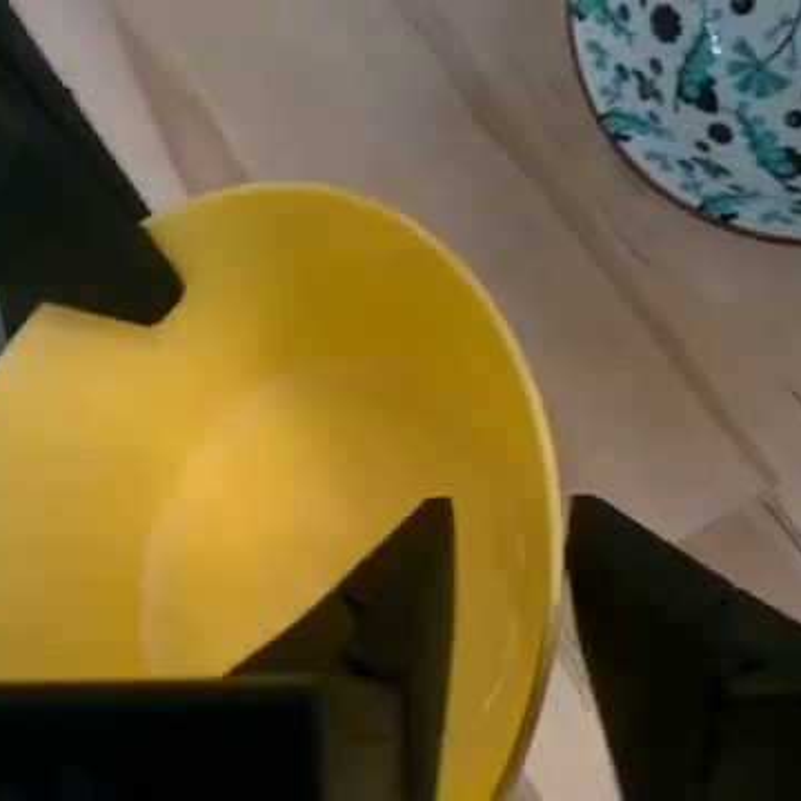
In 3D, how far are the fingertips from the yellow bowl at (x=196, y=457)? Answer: Around 78 millimetres, I'd say.
